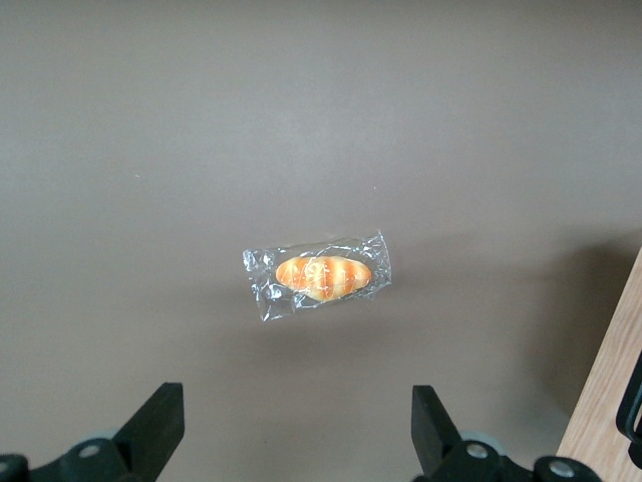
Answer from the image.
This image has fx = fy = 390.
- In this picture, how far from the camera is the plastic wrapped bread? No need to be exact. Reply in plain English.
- The depth of the plastic wrapped bread is 56 centimetres.
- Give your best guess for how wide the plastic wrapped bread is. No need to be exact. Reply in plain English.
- The width of the plastic wrapped bread is 9 centimetres.
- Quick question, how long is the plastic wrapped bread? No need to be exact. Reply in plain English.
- The span of the plastic wrapped bread along its longest direction is 20 centimetres.
